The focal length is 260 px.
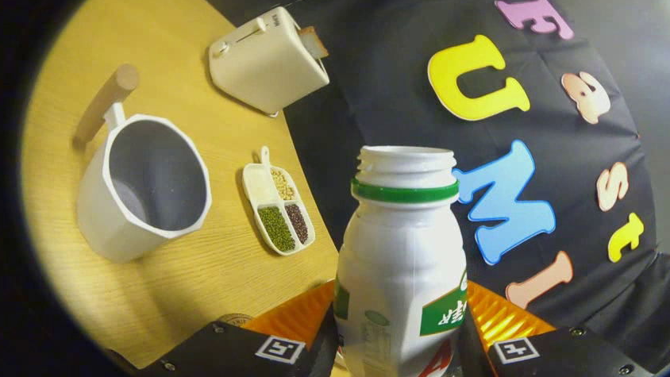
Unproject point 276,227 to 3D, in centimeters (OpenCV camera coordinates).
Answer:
(-9.3, 6.8, 39.5)

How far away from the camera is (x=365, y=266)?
90mm

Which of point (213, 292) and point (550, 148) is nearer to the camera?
point (213, 292)

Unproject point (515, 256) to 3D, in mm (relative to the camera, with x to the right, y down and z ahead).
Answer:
(537, 254, 633)

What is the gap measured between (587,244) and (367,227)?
0.98 metres

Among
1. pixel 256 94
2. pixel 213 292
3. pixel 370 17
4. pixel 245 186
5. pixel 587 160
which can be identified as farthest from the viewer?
pixel 370 17

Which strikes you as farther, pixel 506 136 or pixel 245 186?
pixel 506 136

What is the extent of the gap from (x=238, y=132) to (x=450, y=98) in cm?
60.3

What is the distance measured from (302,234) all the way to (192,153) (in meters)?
0.31

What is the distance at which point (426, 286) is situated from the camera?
0.267ft

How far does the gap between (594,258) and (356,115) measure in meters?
1.02

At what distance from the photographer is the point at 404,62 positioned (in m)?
0.72

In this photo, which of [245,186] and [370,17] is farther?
[370,17]

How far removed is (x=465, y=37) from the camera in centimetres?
66.9

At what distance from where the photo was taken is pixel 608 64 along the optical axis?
0.49m

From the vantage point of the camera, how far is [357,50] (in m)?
0.75

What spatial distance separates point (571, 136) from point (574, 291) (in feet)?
2.15

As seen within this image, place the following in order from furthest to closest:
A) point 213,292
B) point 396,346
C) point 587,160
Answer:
point 587,160 > point 213,292 > point 396,346

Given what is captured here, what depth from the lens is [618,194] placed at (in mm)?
515

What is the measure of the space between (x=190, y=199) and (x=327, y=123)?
2.166 feet

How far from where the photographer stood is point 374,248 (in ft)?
0.29

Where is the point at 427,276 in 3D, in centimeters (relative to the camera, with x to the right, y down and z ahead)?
(3.0, 3.6, 8.1)

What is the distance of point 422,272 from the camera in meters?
0.08
